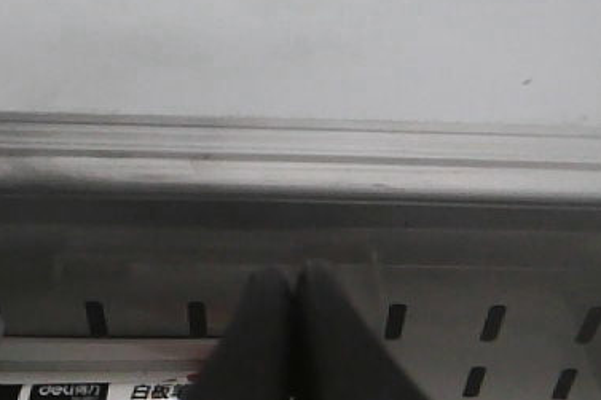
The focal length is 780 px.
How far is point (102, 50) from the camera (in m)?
0.20
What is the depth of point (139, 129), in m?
0.20
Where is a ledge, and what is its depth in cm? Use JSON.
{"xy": [292, 145], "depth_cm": 19.5}
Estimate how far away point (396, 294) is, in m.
0.29
